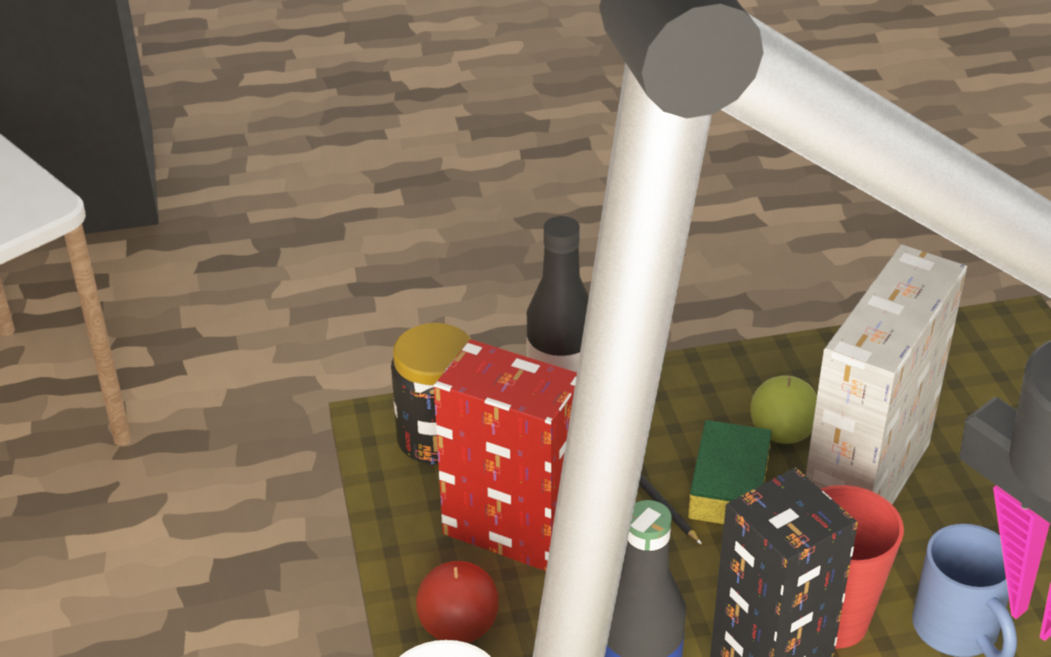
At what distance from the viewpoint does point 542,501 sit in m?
1.28

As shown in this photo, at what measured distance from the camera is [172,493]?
2.48 m

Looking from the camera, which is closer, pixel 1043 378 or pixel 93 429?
pixel 1043 378

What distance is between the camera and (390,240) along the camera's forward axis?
9.796 feet

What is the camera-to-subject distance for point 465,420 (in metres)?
1.26

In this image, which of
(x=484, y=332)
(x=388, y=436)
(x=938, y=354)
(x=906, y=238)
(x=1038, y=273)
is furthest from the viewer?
(x=906, y=238)

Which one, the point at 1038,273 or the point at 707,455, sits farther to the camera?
the point at 707,455

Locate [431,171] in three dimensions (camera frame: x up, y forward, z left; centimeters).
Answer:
(31.3, 316.2, 18.7)

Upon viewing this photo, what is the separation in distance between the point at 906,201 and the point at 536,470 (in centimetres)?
55.4

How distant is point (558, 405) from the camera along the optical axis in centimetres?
123.4

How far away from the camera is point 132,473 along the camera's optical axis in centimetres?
251.5

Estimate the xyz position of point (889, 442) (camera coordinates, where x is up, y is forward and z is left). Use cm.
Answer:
(-9.2, 128.2, -29.4)

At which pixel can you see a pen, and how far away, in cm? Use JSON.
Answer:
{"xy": [674, 512], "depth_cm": 137.1}

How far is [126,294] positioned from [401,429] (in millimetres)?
1581

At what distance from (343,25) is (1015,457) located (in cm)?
287.0

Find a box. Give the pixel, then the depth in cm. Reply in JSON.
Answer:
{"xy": [886, 376], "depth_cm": 121.5}

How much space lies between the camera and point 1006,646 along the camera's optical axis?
1203 millimetres

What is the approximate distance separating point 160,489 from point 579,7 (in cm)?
169.8

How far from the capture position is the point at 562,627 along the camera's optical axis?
91.3cm
